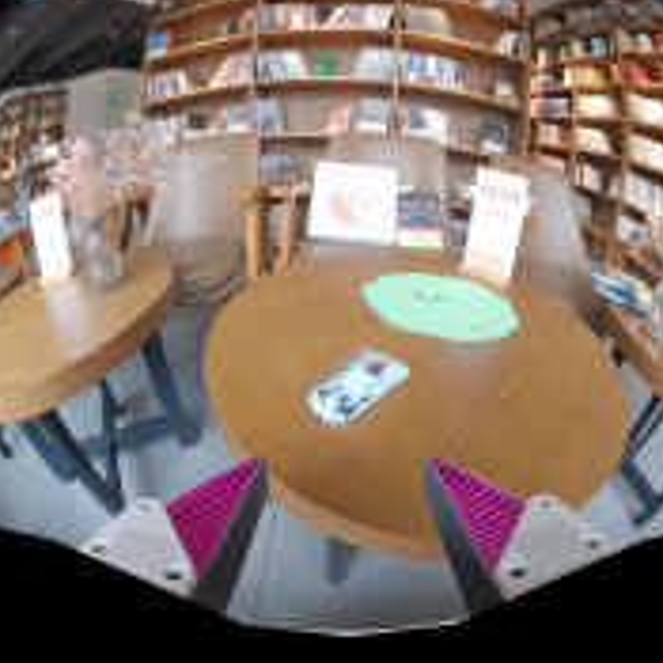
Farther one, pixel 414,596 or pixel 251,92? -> pixel 251,92
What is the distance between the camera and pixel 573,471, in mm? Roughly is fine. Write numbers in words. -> two hundred twenty-seven millimetres
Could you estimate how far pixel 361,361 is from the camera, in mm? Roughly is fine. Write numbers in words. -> three hundred fifty-one millimetres
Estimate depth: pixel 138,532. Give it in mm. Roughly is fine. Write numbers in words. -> seventy-six millimetres
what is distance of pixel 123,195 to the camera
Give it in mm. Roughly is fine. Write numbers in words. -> four hundred forty-nine millimetres
